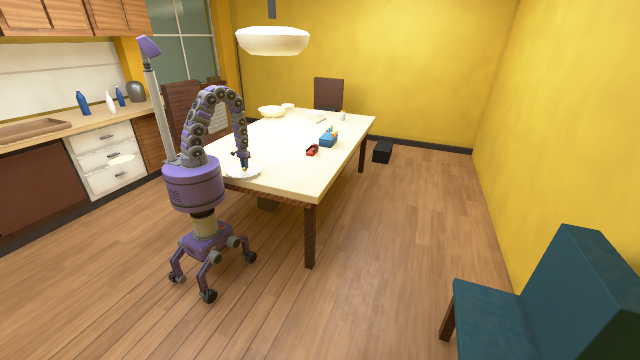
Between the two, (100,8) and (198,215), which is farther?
(100,8)

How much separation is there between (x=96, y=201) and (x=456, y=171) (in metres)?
4.47

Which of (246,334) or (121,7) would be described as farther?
(121,7)

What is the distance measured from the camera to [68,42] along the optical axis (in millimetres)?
2854

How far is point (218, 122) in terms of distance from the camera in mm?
4847

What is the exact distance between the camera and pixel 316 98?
400.5 centimetres

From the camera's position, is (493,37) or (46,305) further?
(493,37)

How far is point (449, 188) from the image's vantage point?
339.5 cm

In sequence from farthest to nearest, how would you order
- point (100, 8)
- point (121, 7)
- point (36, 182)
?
point (121, 7) → point (100, 8) → point (36, 182)

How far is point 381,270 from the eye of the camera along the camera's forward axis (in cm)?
219.2

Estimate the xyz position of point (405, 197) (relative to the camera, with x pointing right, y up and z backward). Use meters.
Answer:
(1.023, -0.209, -3.184)

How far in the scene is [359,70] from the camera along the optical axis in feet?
14.58

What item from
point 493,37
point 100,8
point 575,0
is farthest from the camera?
point 493,37

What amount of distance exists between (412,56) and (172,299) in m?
4.29

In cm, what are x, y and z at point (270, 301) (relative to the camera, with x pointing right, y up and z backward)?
(-35.7, -87.6, -191.8)

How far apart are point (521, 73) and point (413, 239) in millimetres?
2131

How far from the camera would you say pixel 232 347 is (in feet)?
5.36

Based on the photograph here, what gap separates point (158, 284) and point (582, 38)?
3.49 metres

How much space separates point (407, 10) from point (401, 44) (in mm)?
439

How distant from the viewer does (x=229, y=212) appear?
2843mm

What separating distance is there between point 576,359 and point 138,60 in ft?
14.95

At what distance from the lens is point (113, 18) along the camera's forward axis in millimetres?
2729

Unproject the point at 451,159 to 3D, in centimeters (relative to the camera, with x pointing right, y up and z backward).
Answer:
(207.3, 32.3, -419.3)
